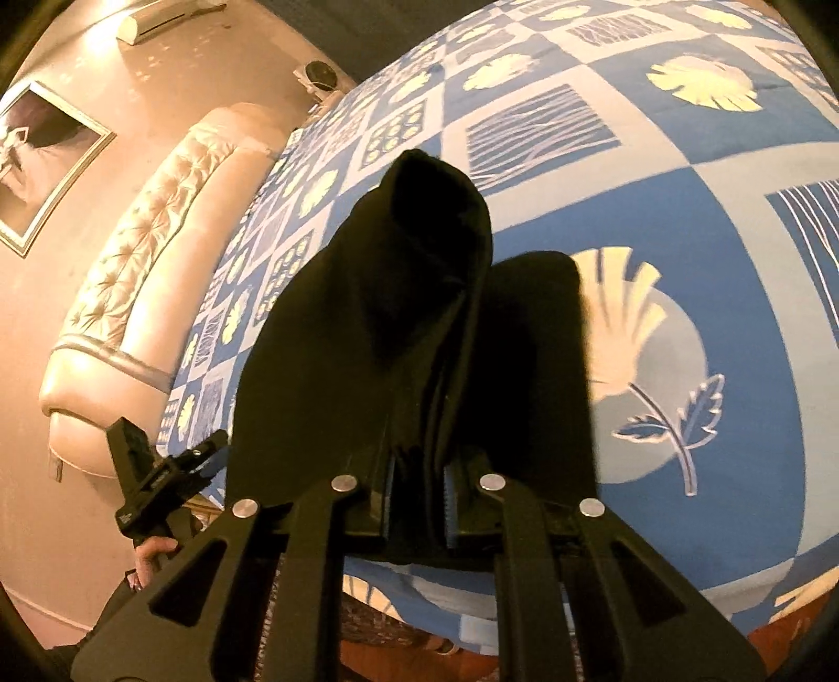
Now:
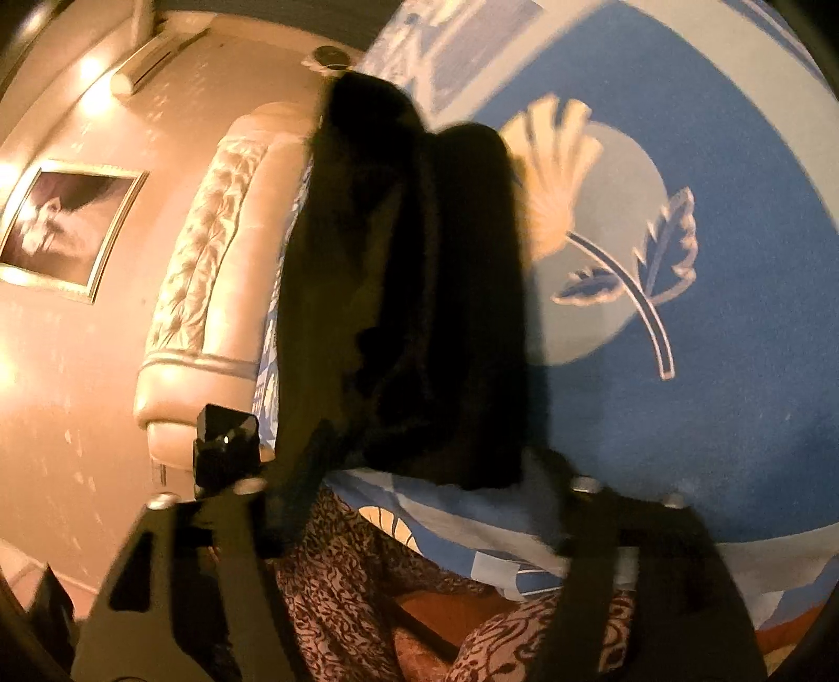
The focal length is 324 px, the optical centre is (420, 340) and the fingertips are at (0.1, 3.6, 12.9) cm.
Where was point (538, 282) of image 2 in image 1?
[602, 417]
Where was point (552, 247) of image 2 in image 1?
[616, 391]
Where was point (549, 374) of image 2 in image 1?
[607, 489]
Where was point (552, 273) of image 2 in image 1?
[615, 412]
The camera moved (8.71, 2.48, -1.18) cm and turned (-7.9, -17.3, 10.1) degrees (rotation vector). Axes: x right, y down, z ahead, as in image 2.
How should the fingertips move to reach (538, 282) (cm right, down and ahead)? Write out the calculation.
Match in image 1: (602, 417)
Lens distortion: too large to triangulate
Depth by eye ≈ 12.6 cm
Right of the camera ≈ 4.9 cm
Down from the camera ≈ -2.4 cm
From the fingertips = (right, down, depth) - fingertips = (4.9, -2.4, 12.6) - (0.1, 3.6, 12.9) = (4.8, -6.0, -0.3) cm
If I closed now, would that point be between the fingertips? no
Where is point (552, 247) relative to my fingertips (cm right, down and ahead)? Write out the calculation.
Match in image 1: (616, 391)
Lens distortion: too large to triangulate
Depth by eye ≈ 12.2 cm
Right of the camera ≈ 5.4 cm
Down from the camera ≈ -3.8 cm
From the fingertips = (right, down, depth) - fingertips = (5.4, -3.8, 12.2) - (0.1, 3.6, 12.9) = (5.3, -7.4, -0.7) cm
If I closed now, would that point be between the fingertips? no
